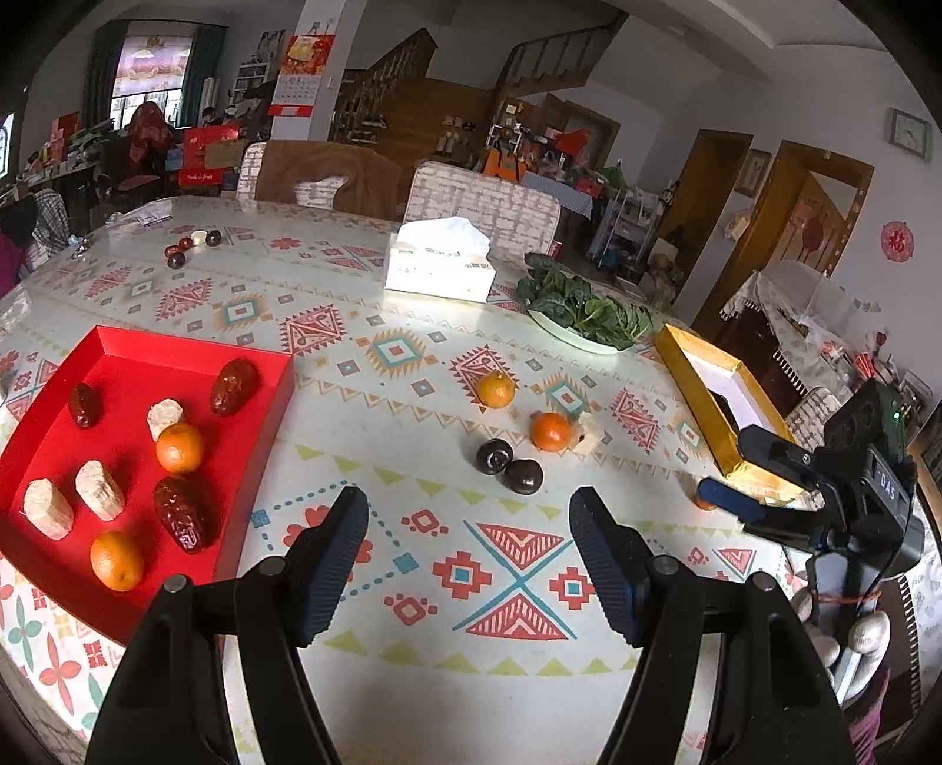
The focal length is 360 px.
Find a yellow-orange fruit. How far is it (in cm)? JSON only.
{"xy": [496, 389], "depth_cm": 31.8}
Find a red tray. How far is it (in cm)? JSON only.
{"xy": [178, 359], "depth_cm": 24.2}
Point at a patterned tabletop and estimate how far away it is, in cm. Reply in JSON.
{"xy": [413, 619], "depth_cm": 17.9}
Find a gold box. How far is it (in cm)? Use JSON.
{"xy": [697, 394], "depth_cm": 44.1}
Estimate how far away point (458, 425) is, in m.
0.307
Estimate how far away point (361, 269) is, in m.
0.476
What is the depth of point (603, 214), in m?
3.520
